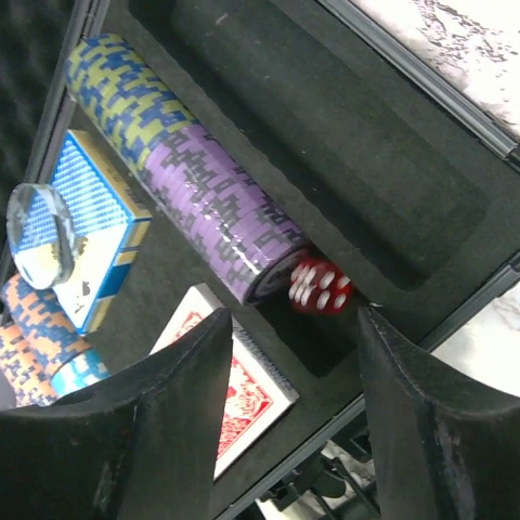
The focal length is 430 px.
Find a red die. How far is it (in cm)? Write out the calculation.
Position in the image: (320, 289)
Edge pixels: (291, 283), (352, 290)
Size in the image = √((352 - 291)² + (290 - 283)²) = 61 px
Physical size ≈ 2.3 cm
Depth = focal length × physical size / size in the image = 430 × 2.3 / 61 = 16.2 cm
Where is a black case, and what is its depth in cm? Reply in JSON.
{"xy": [406, 184], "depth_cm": 15.6}
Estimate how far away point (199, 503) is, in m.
0.101
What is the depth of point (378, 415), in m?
0.101
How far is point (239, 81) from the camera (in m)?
0.185
